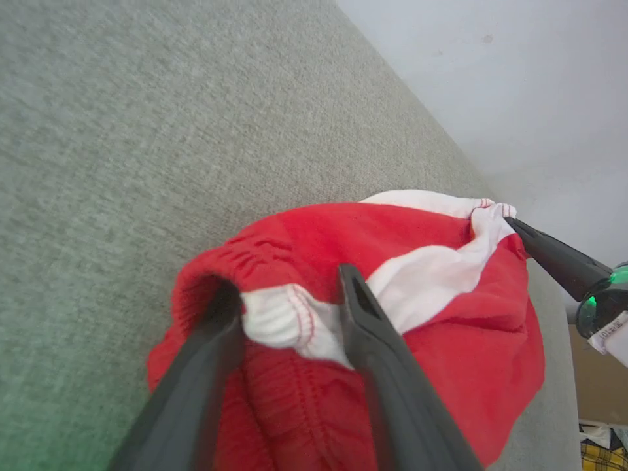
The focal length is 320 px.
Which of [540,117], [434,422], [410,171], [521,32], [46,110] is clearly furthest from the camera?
[540,117]

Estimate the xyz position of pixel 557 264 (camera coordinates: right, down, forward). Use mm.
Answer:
(192, 23, 251)

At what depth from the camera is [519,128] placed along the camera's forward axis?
17.55 inches

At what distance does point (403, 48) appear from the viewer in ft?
1.285

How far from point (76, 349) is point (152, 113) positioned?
76 mm

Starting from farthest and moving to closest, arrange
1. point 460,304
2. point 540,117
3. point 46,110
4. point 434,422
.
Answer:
point 540,117 → point 460,304 → point 46,110 → point 434,422

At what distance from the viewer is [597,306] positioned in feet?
0.758

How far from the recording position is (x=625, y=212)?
1.735 feet

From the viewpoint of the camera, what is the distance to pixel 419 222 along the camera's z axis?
17.5 centimetres

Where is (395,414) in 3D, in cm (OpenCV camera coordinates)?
(1.6, 3.6, 6.2)

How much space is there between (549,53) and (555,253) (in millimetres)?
251

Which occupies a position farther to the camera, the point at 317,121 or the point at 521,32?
the point at 521,32

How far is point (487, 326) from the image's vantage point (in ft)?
0.562

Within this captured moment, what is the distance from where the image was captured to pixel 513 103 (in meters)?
0.417

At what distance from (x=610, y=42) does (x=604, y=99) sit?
7.6 centimetres

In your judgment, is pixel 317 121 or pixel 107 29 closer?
pixel 107 29

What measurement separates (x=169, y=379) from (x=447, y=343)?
0.418 feet

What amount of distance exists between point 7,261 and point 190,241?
0.152 feet

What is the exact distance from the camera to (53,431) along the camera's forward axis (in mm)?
71

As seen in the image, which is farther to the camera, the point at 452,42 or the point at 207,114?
the point at 452,42

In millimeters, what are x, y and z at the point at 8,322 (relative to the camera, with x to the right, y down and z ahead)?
(-72, 20, 71)

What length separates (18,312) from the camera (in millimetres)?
72

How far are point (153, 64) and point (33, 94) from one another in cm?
4.0
